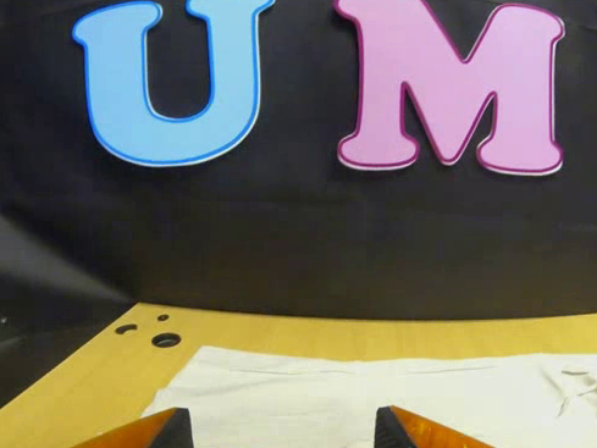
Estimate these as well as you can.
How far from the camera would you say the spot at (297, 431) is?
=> about 41.2 centimeters
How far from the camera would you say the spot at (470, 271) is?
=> about 59.9 centimeters
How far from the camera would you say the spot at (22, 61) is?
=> about 53.1 centimeters
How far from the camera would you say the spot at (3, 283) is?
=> about 65.9 centimeters
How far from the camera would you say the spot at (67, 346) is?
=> about 74.6 centimeters
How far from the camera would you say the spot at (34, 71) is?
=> about 53.7 centimeters
